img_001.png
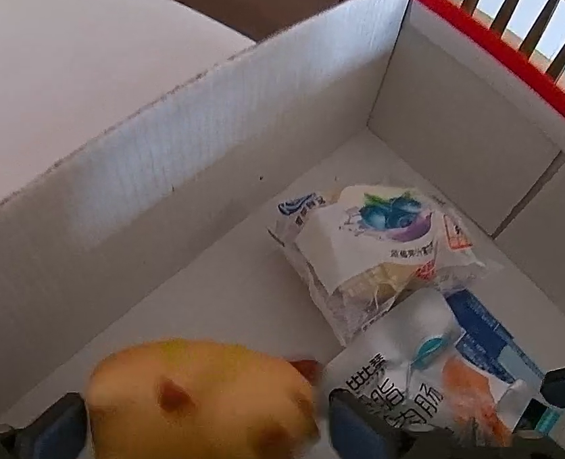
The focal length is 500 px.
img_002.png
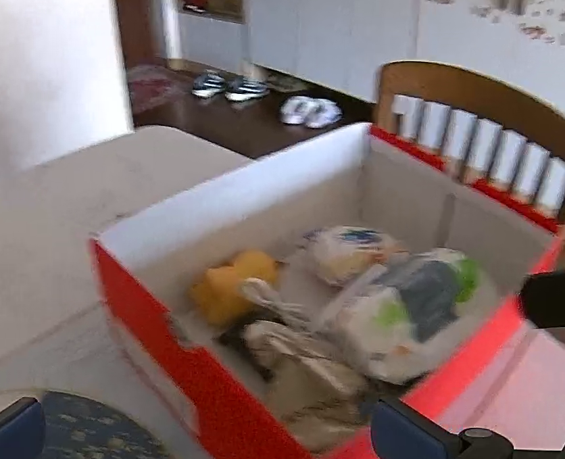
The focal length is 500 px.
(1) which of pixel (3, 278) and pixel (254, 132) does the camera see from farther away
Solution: pixel (254, 132)
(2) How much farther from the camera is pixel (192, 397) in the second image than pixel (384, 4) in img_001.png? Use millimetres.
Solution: 61
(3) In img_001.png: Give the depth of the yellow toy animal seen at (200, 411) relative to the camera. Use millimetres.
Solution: 120
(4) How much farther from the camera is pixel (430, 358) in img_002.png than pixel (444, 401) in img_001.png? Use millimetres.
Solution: 96
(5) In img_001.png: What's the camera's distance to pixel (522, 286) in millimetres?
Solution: 263
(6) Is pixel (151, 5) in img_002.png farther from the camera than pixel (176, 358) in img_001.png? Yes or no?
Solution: yes
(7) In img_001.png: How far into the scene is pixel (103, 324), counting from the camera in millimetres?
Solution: 211
